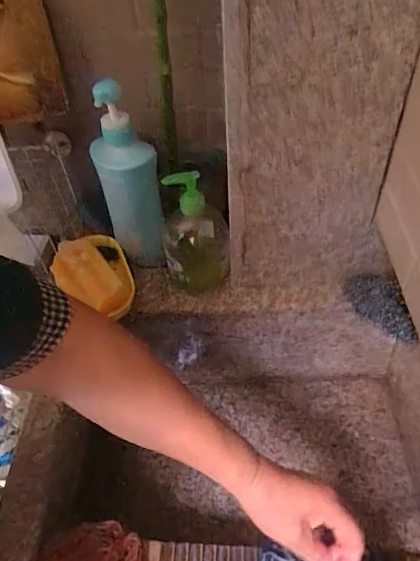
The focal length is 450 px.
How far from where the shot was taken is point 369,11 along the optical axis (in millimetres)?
350

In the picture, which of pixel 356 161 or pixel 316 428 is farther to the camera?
pixel 316 428

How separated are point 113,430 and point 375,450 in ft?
1.503

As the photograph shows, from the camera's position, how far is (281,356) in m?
0.713

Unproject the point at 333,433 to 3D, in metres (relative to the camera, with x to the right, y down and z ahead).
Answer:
(0.196, 0.242, 0.706)

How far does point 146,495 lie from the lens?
66.6 cm

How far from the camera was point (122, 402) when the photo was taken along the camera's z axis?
37.9 centimetres

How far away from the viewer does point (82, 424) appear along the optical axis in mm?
689

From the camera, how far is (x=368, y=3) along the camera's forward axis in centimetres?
33.4

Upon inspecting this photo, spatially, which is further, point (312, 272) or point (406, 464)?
point (406, 464)

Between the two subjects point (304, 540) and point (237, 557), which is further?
point (237, 557)

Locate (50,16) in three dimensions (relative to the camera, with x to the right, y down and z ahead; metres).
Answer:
(-0.186, -0.308, 0.521)

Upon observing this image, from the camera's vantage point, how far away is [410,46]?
1.433 feet

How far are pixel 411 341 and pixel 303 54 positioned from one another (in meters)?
0.358

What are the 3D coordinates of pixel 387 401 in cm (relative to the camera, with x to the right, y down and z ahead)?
(29.4, 20.0, 74.1)

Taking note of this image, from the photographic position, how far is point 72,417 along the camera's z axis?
2.257 feet

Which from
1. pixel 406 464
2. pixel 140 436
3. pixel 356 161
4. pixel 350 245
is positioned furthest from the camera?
pixel 406 464

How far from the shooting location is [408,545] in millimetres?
607

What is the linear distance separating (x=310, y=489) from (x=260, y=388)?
0.334 metres

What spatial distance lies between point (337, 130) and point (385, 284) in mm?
217

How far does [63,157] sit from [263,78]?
36.9cm

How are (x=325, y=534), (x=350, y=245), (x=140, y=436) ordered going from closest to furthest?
(x=140, y=436) → (x=325, y=534) → (x=350, y=245)

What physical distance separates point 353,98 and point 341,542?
429 mm
